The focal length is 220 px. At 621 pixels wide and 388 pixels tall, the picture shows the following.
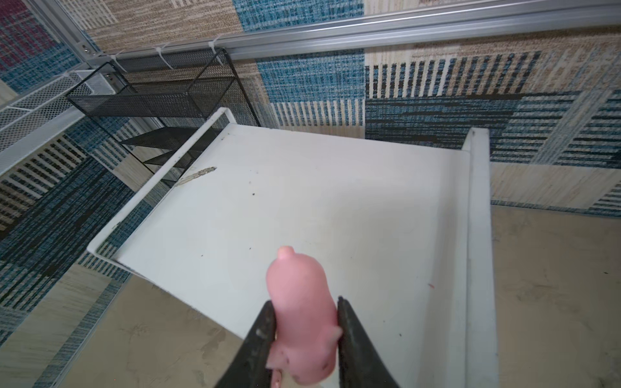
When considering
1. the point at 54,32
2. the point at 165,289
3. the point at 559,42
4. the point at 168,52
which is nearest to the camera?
the point at 165,289

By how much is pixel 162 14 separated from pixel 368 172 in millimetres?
488

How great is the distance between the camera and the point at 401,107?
0.427m

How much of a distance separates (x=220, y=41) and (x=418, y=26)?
0.316 metres

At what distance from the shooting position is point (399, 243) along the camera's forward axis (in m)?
0.160

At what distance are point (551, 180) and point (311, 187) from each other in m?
0.549

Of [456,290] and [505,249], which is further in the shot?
[505,249]

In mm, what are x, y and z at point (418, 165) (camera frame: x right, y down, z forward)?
(101, -22, 199)

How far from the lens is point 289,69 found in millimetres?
432

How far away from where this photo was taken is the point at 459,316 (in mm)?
128

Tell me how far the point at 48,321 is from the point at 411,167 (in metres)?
0.827

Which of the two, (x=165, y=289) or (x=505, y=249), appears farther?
(x=505, y=249)

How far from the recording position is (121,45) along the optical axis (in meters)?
0.489

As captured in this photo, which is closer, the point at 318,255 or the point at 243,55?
the point at 318,255

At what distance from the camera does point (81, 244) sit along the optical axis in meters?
0.556

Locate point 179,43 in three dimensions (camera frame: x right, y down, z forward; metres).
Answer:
(-0.249, -0.270, 0.428)

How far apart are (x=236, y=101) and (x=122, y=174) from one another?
0.406 m

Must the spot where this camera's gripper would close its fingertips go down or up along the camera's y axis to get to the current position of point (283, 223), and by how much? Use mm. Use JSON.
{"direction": "up", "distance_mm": 24}

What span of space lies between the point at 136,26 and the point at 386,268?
61.6 cm

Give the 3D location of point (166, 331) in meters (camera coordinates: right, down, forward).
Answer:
(-0.320, 0.299, 0.495)

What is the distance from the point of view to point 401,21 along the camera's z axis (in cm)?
28.6

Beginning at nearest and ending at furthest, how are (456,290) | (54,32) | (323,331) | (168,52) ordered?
(323,331) → (456,290) → (168,52) → (54,32)

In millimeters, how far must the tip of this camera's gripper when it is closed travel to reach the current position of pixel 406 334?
73

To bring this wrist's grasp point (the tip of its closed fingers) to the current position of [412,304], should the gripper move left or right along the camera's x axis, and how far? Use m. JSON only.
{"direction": "right", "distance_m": 0.067}

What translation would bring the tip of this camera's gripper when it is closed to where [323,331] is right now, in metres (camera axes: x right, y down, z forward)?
(0.007, -0.002, -0.014)

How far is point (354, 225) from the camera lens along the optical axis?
0.579 feet

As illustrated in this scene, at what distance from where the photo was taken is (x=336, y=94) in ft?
1.459
